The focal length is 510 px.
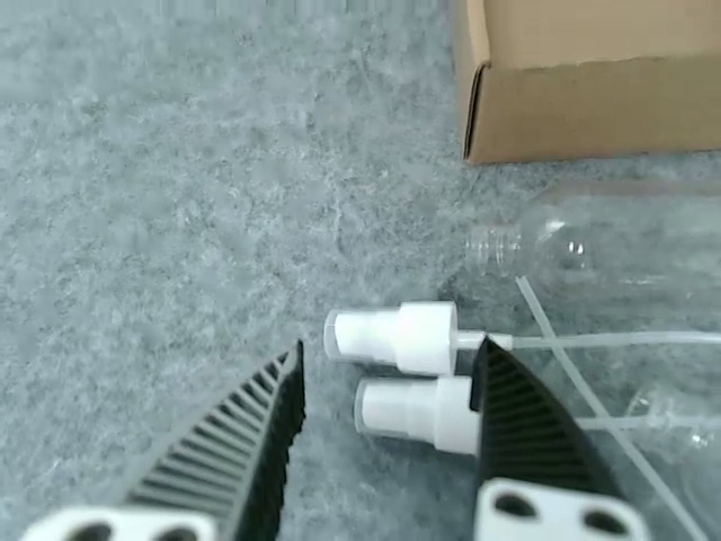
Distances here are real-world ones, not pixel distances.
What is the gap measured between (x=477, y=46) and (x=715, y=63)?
0.230 feet

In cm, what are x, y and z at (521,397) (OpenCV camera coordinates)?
(3.5, 2.6, 11.0)

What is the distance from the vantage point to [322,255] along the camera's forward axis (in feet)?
0.634

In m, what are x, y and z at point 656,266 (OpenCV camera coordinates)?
(0.092, -0.003, 0.158)

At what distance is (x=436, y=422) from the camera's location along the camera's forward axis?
14.4cm

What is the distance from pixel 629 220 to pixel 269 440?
5.26 inches

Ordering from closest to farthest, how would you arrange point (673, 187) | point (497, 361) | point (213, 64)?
point (497, 361)
point (673, 187)
point (213, 64)

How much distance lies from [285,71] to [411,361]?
150 mm

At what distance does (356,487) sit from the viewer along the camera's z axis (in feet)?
0.538

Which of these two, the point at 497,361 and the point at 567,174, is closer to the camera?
the point at 497,361

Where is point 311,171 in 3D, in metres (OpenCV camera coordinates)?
(-0.020, -0.042, 0.208)

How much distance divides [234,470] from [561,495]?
0.051m

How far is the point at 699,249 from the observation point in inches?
6.19

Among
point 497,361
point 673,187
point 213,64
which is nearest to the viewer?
point 497,361

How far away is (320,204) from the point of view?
0.202 m

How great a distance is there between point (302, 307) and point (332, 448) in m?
0.051

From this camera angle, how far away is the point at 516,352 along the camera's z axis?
166 millimetres

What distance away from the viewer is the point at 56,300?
0.205 m

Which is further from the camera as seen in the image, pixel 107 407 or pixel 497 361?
pixel 107 407

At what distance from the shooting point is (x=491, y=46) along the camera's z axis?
0.169 m

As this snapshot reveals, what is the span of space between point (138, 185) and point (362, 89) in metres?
0.105

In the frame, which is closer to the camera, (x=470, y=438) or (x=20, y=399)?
(x=470, y=438)

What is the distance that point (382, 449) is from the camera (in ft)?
0.545
